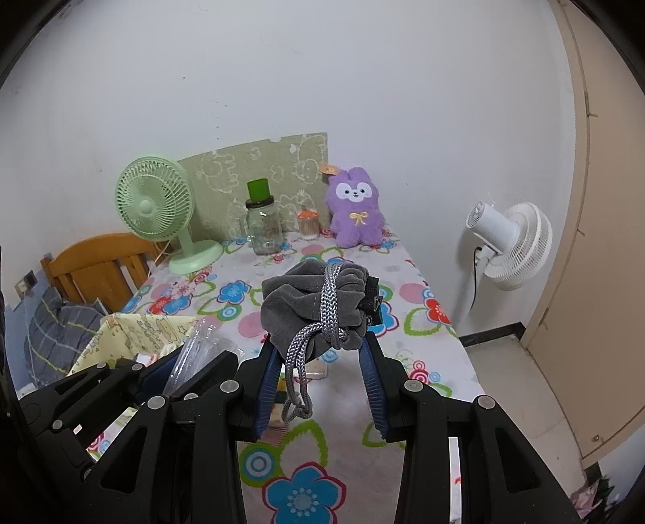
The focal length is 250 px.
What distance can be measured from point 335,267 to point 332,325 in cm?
2.8

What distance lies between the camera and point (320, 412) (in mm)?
266

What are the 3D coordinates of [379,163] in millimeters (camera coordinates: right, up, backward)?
(167, 318, -639)

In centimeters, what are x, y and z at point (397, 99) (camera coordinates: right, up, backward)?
(21.2, 48.5, -53.2)

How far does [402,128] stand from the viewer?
22.83 inches

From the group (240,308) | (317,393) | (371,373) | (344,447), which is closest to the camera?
(371,373)

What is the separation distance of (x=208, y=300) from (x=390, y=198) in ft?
1.865

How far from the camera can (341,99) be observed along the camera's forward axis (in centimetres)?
53.8

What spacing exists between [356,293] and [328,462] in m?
0.217

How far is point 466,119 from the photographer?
21.55 inches

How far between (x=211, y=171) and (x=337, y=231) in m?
0.406

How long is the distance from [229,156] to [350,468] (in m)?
0.735

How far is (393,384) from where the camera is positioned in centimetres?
8.0

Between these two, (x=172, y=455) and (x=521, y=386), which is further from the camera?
(x=521, y=386)

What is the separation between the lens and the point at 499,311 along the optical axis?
0.988 meters

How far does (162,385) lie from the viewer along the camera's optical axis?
10.8 cm

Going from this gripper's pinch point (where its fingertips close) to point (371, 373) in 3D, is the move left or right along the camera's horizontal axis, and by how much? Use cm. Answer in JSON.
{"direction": "right", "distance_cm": 1.9}

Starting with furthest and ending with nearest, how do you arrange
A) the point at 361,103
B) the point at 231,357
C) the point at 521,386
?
1. the point at 521,386
2. the point at 361,103
3. the point at 231,357

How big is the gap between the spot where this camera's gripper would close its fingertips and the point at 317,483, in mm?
186

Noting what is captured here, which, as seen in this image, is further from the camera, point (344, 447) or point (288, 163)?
point (288, 163)

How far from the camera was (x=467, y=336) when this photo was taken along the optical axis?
106.7cm

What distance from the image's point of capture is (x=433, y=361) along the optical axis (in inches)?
12.01

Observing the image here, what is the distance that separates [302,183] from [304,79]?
304 millimetres

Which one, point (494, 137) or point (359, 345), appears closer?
point (359, 345)

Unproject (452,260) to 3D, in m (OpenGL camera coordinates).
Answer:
(0.482, 0.057, -0.817)

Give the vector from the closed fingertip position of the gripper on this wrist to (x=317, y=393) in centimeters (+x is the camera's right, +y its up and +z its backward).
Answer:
(-0.4, -11.1, -15.9)

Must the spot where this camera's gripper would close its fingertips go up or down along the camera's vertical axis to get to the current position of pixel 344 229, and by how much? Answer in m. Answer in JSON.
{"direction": "up", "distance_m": 0.150}
